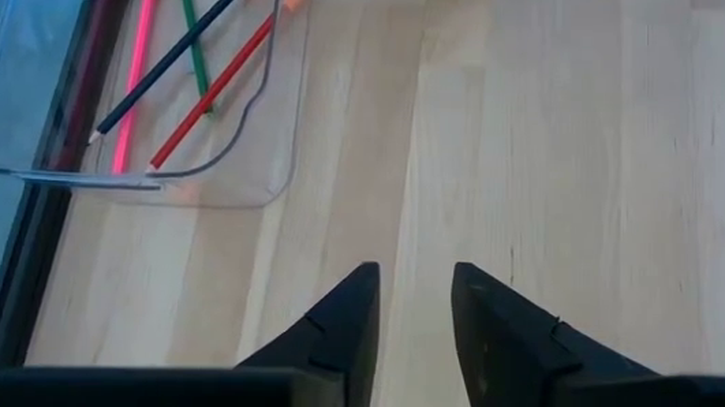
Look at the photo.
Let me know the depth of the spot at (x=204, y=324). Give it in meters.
Estimated at 0.293 meters.
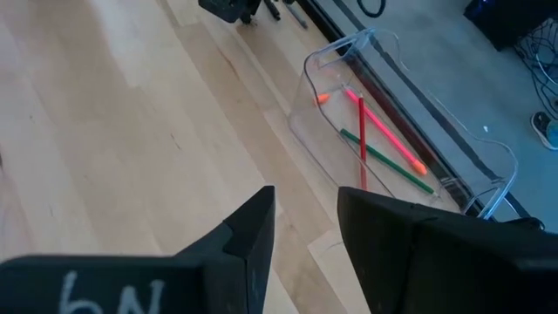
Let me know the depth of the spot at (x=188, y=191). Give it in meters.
Estimated at 0.331 meters.
